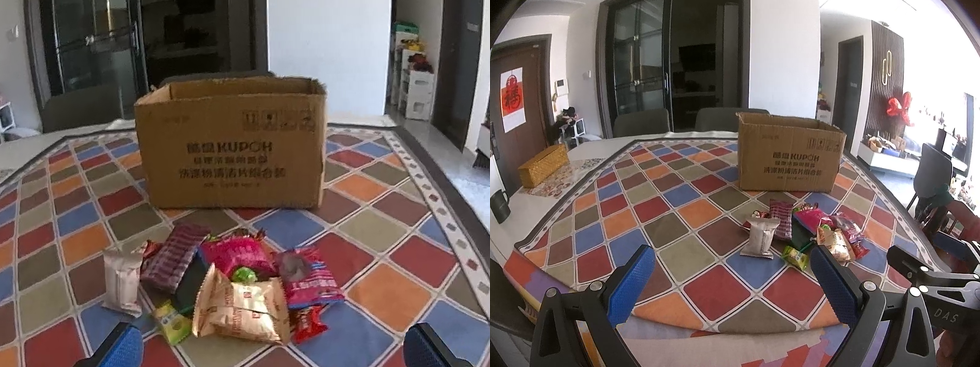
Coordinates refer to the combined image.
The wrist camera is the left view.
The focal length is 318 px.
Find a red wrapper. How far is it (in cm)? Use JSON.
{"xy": [308, 321], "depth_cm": 24.9}
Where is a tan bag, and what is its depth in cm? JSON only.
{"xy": [243, 307], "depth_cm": 24.4}
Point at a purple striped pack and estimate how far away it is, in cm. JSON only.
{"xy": [172, 256], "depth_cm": 31.0}
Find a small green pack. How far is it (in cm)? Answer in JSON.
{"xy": [172, 321], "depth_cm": 25.3}
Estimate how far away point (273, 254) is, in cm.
32.0
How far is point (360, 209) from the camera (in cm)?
41.0
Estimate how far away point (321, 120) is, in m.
0.34
